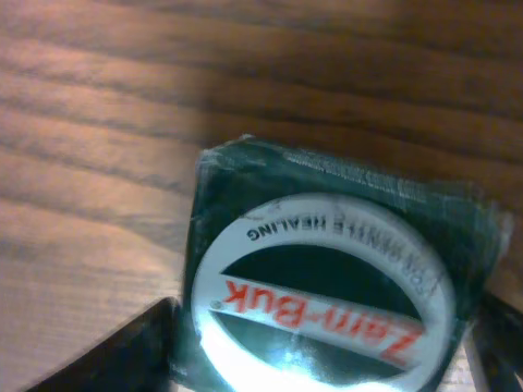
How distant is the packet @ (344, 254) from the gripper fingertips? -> 3.2 cm
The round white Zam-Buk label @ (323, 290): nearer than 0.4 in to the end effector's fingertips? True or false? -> false
